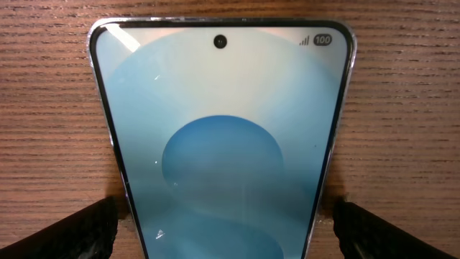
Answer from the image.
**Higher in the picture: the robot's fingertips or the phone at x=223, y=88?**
the phone at x=223, y=88

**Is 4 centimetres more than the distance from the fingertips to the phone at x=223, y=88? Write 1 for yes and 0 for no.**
0

